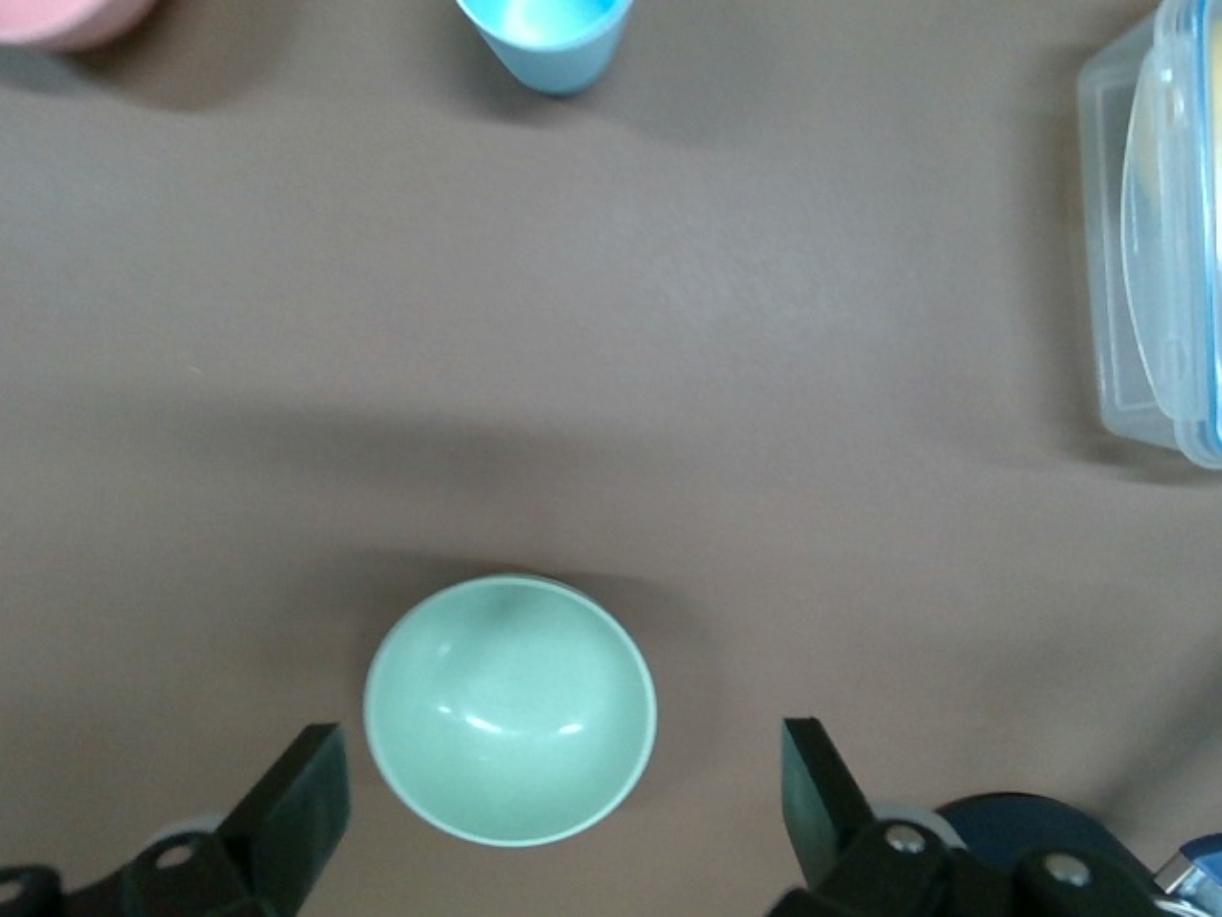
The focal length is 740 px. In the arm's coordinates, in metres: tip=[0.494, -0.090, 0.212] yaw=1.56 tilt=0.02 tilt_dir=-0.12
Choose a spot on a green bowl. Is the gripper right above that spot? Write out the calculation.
Green bowl: pixel (510, 705)
Going straight down, the gripper lands at: (591, 518)
Error right in the picture ≈ -0.044 m
Error up in the picture ≈ -0.098 m
Picture right, in the arm's axes = (cos(yaw), sin(yaw)) = (cos(1.56), sin(1.56)) = (0.011, 1.000)
Picture up, in the arm's axes = (-sin(yaw), cos(yaw)) = (-1.000, 0.011)
Move = error right × picture right + error up × picture up = -0.044 × (0.011, 1.000) + (-0.098) × (-1.000, 0.011) = (0.098, -0.045) m
Target = tip + move = (0.494, -0.090) + (0.098, -0.045) = (0.592, -0.135) m
Length of the move = √(0.098² + (-0.045)²) = 0.108 m
Lined up (within 0.02 m)? 0.108 ≥ 0.02, so no
